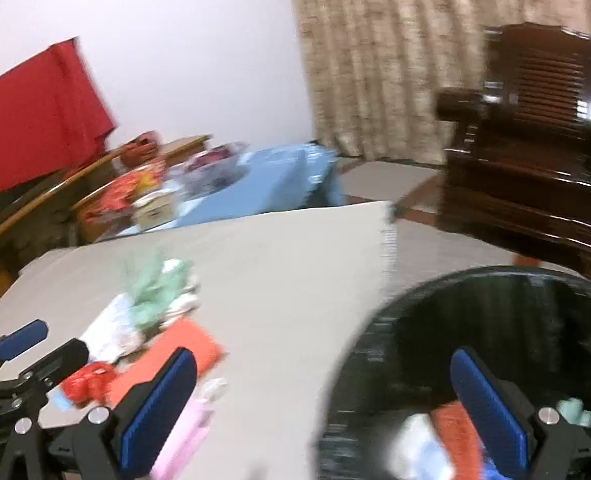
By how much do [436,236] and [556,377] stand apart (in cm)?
110.3

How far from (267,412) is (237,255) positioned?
0.301m

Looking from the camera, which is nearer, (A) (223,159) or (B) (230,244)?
(B) (230,244)

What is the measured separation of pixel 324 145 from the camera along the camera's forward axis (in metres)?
2.664

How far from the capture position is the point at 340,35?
6.557 feet

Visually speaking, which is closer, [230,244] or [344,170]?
[230,244]

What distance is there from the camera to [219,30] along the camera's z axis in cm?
181.7

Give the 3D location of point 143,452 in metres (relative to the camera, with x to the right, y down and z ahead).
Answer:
(-0.044, 0.057, 0.064)

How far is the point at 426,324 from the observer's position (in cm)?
28.7

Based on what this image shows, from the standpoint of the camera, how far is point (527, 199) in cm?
91.2

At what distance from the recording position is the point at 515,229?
38.92 inches

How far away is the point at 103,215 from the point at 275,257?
59.4 centimetres

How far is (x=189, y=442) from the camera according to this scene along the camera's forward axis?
23.9cm

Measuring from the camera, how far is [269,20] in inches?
79.96

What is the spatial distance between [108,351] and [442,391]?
0.417 metres

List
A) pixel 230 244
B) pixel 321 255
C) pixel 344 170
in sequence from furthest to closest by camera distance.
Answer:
pixel 344 170 > pixel 230 244 > pixel 321 255

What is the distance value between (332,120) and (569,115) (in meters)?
1.833

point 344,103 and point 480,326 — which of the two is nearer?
point 480,326

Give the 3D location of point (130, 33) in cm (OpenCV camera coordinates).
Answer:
(-105.7, -129.8, 142.7)

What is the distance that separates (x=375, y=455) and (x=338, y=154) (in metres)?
2.585

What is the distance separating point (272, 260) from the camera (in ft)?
1.566

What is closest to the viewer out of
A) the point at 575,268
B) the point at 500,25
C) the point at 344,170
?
the point at 575,268

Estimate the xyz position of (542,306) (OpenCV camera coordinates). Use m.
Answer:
(0.269, 0.068, 0.256)
